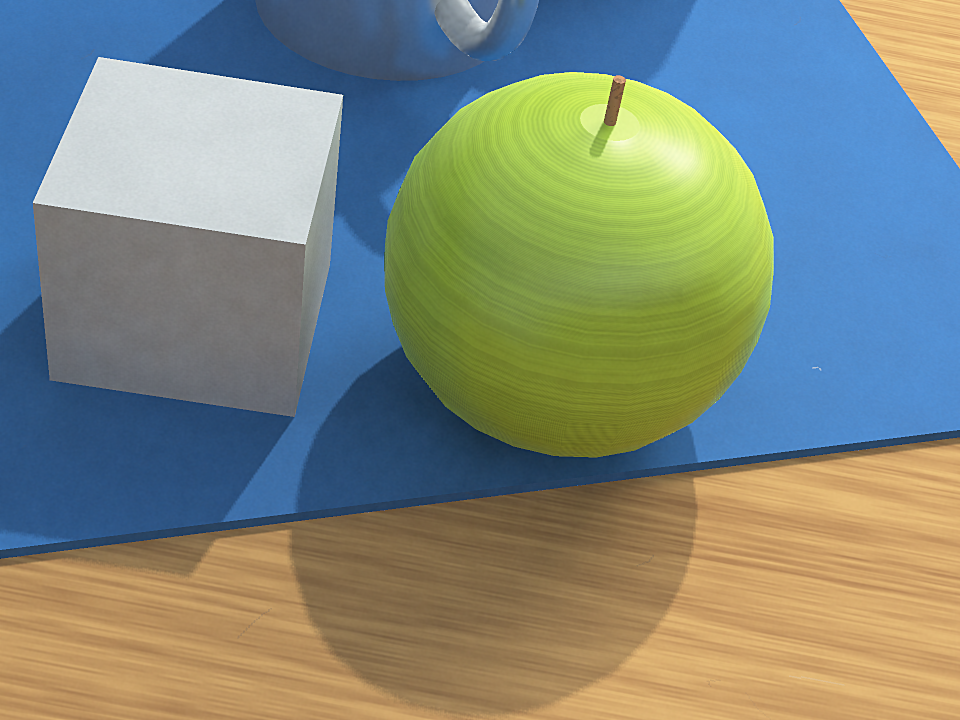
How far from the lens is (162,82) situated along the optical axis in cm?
34.5

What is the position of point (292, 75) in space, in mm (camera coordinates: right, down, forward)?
(-51, -78, 437)

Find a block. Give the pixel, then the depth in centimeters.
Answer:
(188, 235), 31.5 centimeters

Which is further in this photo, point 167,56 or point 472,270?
point 167,56

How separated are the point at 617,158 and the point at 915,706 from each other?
0.410ft

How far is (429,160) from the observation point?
1.053 ft

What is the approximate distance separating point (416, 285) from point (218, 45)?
15.7 centimetres

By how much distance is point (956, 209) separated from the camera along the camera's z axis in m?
0.432

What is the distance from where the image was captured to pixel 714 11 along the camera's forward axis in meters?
0.487

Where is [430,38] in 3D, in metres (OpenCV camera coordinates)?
(-0.013, -0.087, 0.434)

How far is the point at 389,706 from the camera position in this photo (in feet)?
1.001

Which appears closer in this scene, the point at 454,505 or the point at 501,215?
the point at 501,215

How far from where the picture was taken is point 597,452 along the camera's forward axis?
32.8 centimetres

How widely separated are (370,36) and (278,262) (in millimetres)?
132

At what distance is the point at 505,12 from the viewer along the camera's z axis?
0.394m

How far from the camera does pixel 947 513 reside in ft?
1.174

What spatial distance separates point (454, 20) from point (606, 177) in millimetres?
134

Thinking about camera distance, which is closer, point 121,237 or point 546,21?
point 121,237
